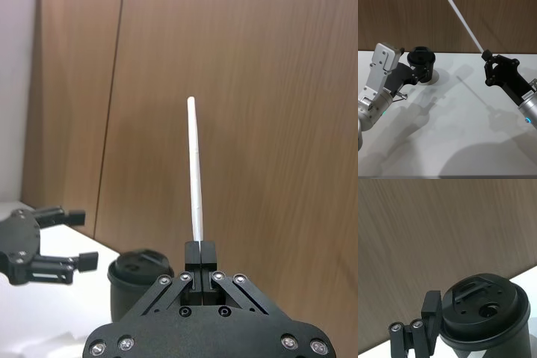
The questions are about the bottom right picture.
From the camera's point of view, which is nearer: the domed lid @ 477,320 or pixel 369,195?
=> domed lid @ 477,320
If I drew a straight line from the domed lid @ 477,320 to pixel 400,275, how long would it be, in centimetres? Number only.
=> 20
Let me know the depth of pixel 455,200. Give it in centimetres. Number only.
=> 40
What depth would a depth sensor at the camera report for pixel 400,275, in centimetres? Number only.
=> 42
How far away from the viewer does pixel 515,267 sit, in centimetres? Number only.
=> 47
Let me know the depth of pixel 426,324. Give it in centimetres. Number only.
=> 17
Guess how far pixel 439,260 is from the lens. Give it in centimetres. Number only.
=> 43
